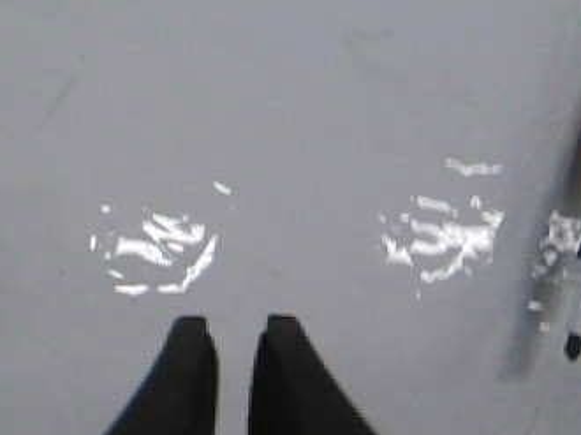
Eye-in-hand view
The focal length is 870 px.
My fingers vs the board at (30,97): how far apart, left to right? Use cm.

5.2 centimeters left

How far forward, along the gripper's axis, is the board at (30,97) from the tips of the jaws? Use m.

0.117 meters

